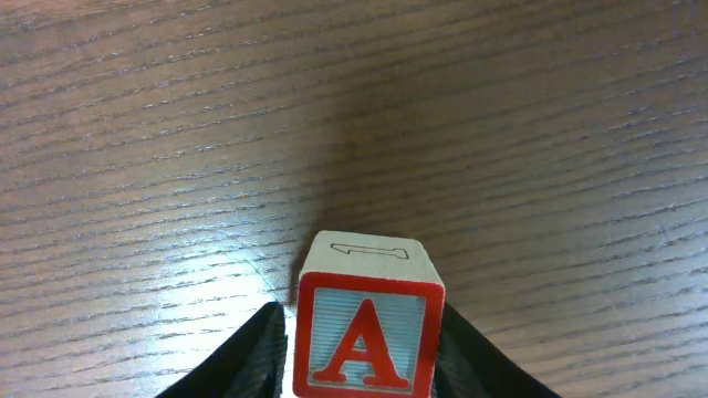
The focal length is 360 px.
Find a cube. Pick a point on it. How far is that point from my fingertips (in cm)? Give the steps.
Where the fingertips would meet: pixel (349, 328), depth ≈ 9.5 cm
Cube: pixel (372, 289), depth ≈ 7.3 cm
Forward = object depth − fingertip depth = 7.3 − 9.5 = -2.2 cm
Right of the fingertips ≈ 0.5 cm
Down from the fingertips ≈ -1.6 cm
Total distance = √(forward² + right² + down²) = √((-2.2)² + 0.5² + (-1.6)²) = 2.8 cm
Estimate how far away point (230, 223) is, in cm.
10.2
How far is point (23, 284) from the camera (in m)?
0.106
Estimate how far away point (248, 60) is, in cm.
9.5
